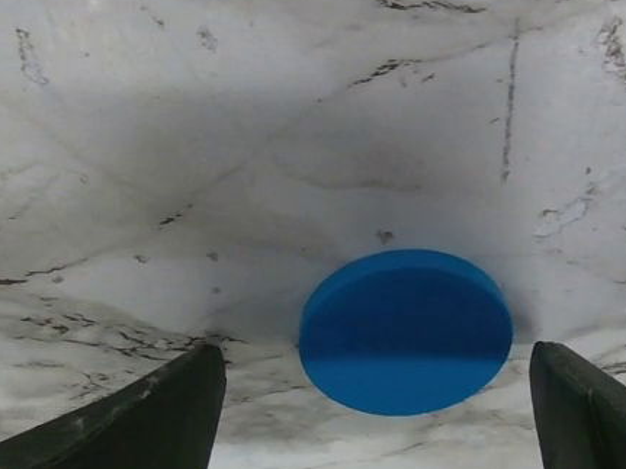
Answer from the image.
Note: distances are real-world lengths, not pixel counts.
Point column 301, row 61 lies at a distance from point column 407, row 140 of about 24 millimetres.
The depth of point column 220, row 196 is 129 millimetres.
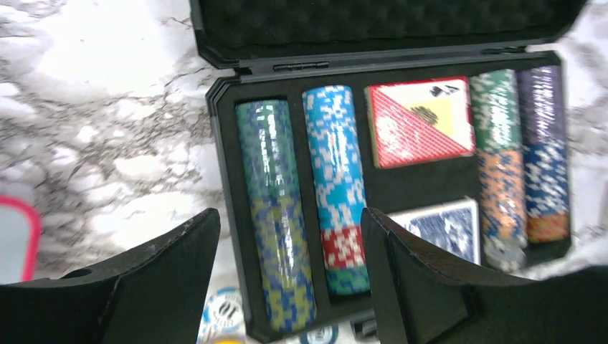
Point column 277, row 190 lies at a distance from point column 196, row 135 of about 100 millimetres.
The depth of point column 95, row 54 is 246 millimetres.
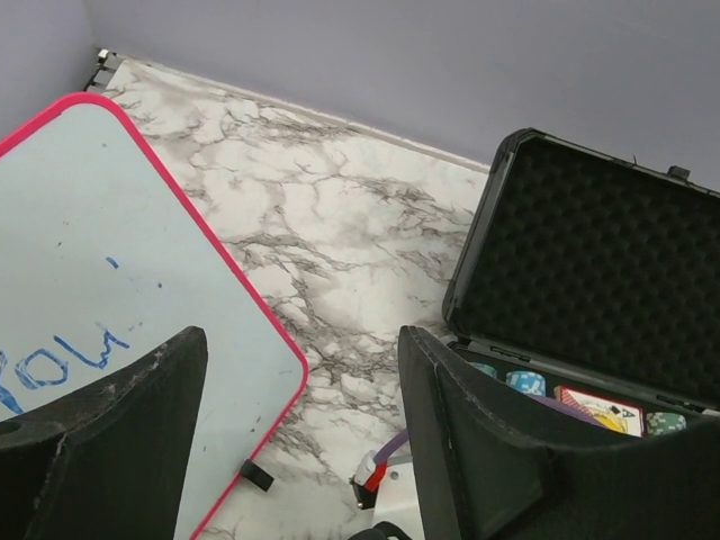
Point column 249, row 47 lies at a distance from point column 149, row 251 of about 394 millimetres.
The depth of point column 647, row 272 is 518 millimetres.
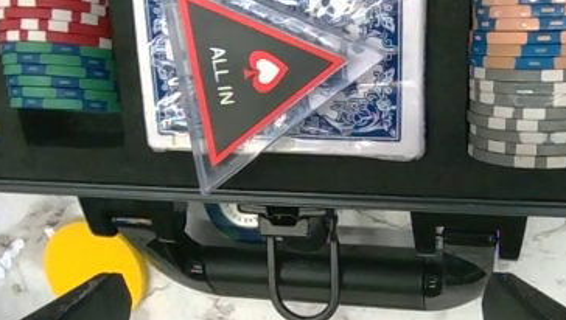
Point column 216, row 266 lies at a distance from point column 165, row 232 of about 35 millimetres.
The depth of point column 95, row 316 is 130 millimetres.
